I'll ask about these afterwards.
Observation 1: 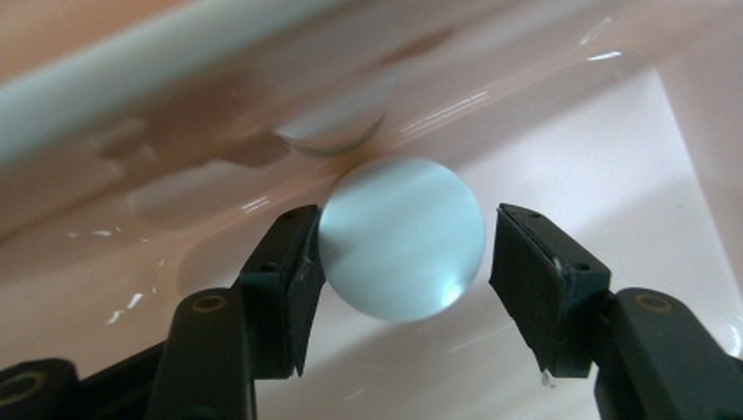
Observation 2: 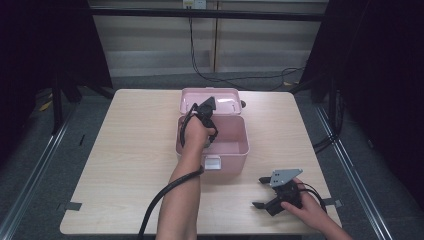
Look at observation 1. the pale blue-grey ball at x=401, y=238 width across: 0.039 m
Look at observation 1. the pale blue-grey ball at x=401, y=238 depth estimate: 0.089 m
